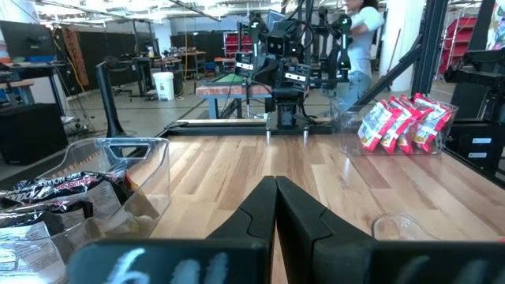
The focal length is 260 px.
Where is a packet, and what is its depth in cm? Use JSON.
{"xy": [381, 117], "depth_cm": 58.1}
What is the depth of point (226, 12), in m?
5.119
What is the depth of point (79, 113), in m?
4.410
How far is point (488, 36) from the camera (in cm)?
271.2
